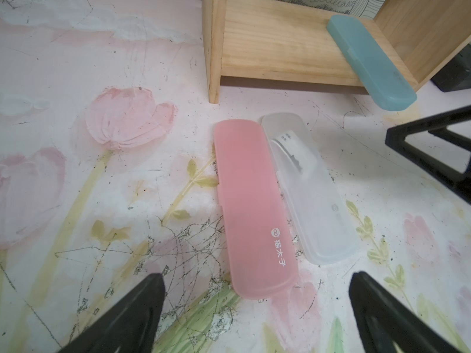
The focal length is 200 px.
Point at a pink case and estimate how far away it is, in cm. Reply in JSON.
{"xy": [263, 266], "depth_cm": 20.9}
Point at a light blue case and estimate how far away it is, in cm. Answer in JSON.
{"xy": [389, 88], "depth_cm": 30.9}
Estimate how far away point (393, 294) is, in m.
0.246
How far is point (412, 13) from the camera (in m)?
0.381
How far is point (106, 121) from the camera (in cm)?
26.4
